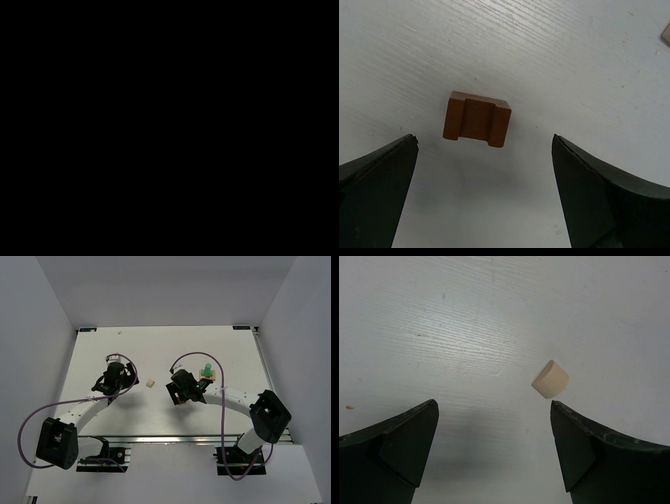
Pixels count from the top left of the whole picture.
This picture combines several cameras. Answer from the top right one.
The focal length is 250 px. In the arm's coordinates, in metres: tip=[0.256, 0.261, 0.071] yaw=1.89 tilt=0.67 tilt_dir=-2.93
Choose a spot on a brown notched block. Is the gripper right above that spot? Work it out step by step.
Brown notched block: at (477, 118)
Where the gripper would land: (482, 125)
Offset right in the picture ≈ -0.003 m
Offset up in the picture ≈ 0.005 m
Picture right, in the arm's axes = (cos(yaw), sin(yaw)) = (cos(1.89), sin(1.89)) = (-0.314, 0.949)
Picture up, in the arm's axes = (-sin(yaw), cos(yaw)) = (-0.949, -0.314)
Move = offset right × picture right + offset up × picture up = -0.003 × (-0.314, 0.949) + 0.005 × (-0.949, -0.314) = (-0.004, -0.004) m
New position = tip + move = (0.256, 0.261) + (-0.004, -0.004) = (0.252, 0.257) m
Length of the move = √((-0.004)² + (-0.004)²) = 0.006 m
Lined up (within 0.02 m)? 0.006 < 0.02, so yes
